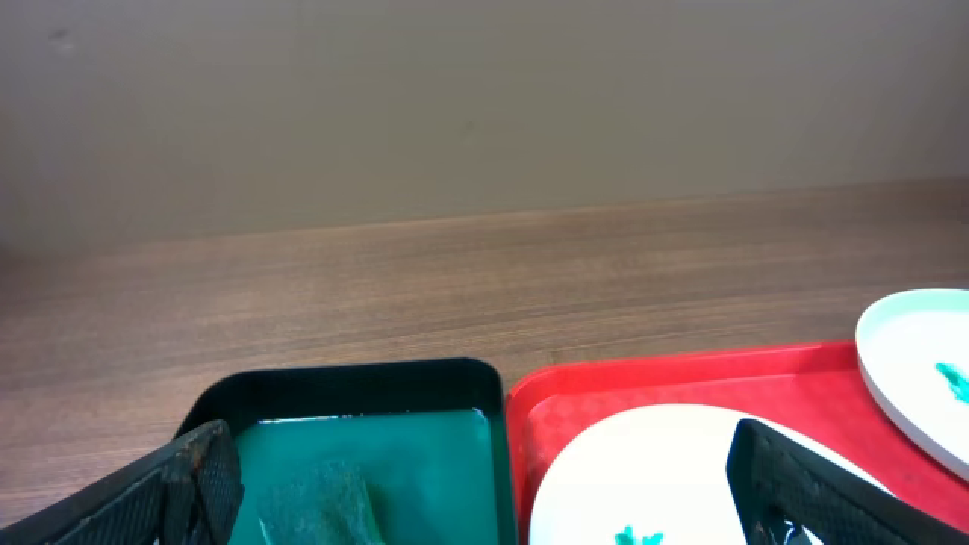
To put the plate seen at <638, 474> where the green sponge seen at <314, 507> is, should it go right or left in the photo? Left
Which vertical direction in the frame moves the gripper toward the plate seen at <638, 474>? Down
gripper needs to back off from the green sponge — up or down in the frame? Up
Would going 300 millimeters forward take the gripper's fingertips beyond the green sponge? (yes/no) Yes
